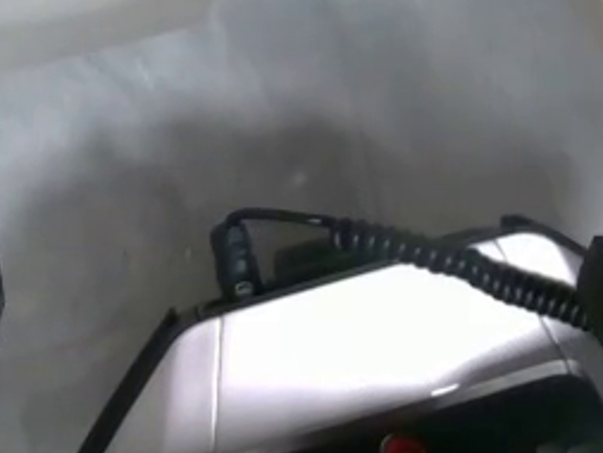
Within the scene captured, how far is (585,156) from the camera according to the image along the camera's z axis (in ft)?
2.466

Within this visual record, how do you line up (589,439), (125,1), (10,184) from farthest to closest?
(10,184) → (589,439) → (125,1)

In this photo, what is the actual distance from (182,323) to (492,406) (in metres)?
0.204

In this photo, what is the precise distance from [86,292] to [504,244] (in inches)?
14.80

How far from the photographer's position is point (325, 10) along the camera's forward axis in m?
0.707

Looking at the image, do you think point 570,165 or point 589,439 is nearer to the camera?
point 589,439

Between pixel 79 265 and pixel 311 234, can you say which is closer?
pixel 311 234

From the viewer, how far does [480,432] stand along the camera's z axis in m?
0.498

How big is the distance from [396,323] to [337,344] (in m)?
0.038

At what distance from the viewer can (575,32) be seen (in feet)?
2.443

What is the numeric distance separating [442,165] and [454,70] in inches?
3.36

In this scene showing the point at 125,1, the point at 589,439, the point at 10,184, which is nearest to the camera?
the point at 125,1

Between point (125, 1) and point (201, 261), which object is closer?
point (125, 1)

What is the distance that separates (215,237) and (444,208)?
30.2cm

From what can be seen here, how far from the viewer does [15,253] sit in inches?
26.46

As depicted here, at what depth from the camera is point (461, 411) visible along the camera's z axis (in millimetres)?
493

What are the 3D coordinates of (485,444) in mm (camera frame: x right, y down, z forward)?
(118, 141, 500)

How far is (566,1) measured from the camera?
74.2cm

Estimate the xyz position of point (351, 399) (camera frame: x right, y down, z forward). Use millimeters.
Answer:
(30, 108, 481)

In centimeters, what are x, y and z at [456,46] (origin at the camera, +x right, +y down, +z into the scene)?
(13.7, -15.9, 72.8)

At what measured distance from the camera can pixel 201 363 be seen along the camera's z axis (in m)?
0.460

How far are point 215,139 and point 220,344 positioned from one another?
28.0 centimetres

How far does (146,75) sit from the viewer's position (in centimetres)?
68.4
